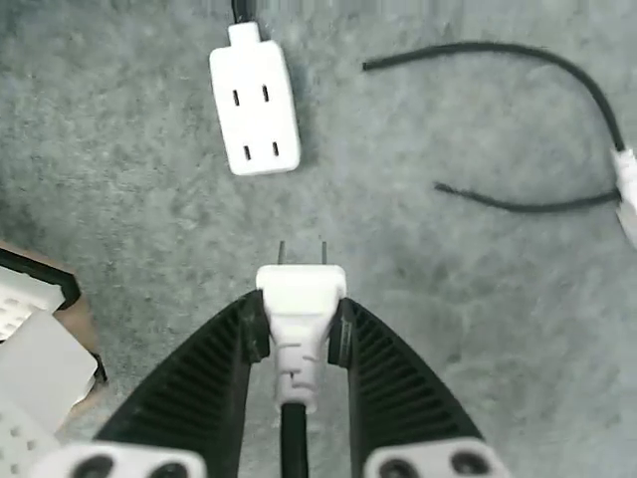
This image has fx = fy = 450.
<question>I need to know which is nearer the camera, the white outlet socket at (254, 99) or the white two-prong plug at (299, 280).</question>
<answer>The white two-prong plug.</answer>
<question>Distance of the spot at (342, 223) from the lens?</question>
<answer>Approximately 23.4 centimeters.</answer>
<question>How far is the spot at (156, 282) from me, looking through this camera?</question>
<answer>Approximately 24.3 centimeters.</answer>
<question>How far away does the spot at (456, 269) sit from the point where this was shot?</question>
<answer>Approximately 24.8 centimeters.</answer>
<question>Need depth of the spot at (133, 457) from the camera.</question>
<answer>Approximately 7.3 centimeters.</answer>
